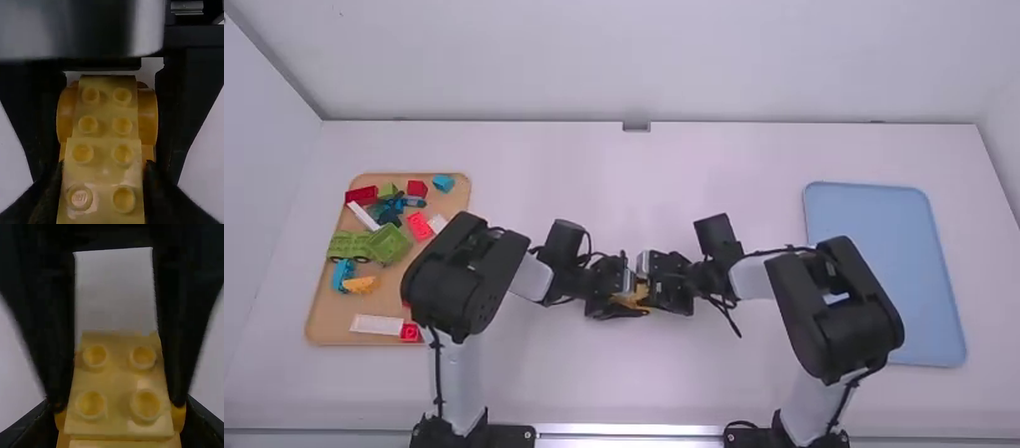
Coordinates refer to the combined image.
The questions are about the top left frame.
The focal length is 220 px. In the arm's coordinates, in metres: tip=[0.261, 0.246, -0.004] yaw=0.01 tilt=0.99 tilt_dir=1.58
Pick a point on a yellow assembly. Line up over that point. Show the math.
Yellow assembly: pixel (104, 126)
Spot straight below the gripper: (104, 173)
Gap right in the picture: about 0.001 m
Gap up in the picture: about 0.020 m
Picture right, in the arm's axes = (cos(yaw), sin(yaw)) = (cos(0.01), sin(0.01)) = (1.000, 0.010)
Picture up, in the arm's axes = (-sin(yaw), cos(yaw)) = (-0.010, 1.000)
Move = gap right * picture right + gap up * picture up = 0.001 * (1.000, 0.010) + 0.020 * (-0.010, 1.000) = (0.001, 0.020) m
New position = tip + move = (0.261, 0.246) + (0.001, 0.020) = (0.262, 0.266) m
Distance to move = sqrt(0.001^2 + 0.020^2) = 0.02002 m
Already lined up (within 0.02 m)? 0.02002 >= 0.02, so no
